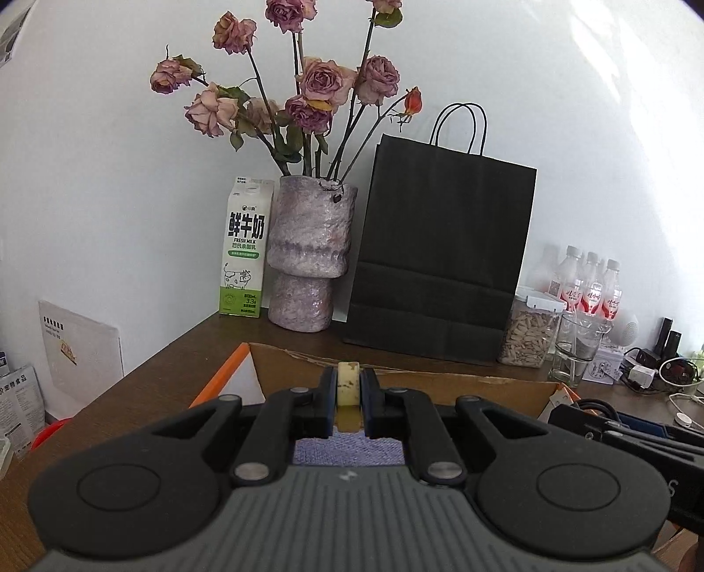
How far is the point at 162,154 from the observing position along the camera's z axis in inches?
22.53

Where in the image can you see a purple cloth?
[348,451]

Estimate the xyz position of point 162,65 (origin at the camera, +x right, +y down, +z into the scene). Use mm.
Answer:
(-271, -332, 333)

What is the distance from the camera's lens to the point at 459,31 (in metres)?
0.464

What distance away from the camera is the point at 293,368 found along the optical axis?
0.289 metres

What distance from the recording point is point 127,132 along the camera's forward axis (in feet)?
1.847

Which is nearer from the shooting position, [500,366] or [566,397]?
[566,397]

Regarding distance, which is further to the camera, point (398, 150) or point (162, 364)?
point (398, 150)

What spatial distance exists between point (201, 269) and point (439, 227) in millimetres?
464

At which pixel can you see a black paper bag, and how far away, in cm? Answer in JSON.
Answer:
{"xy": [440, 255], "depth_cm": 47.3}

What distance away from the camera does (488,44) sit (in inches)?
18.30

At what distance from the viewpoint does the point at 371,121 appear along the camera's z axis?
0.517 meters

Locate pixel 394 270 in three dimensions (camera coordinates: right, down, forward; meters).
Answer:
(0.067, -0.035, 0.483)

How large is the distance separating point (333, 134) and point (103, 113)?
629 millimetres

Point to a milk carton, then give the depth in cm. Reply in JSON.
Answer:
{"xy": [244, 255], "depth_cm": 51.3}

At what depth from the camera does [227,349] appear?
420mm

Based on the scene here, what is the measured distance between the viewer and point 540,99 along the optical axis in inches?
19.01

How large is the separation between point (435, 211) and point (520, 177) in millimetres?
147

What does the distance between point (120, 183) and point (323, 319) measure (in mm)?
571

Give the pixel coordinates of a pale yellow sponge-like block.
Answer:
[348,382]

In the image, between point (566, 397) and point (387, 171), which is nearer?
point (566, 397)
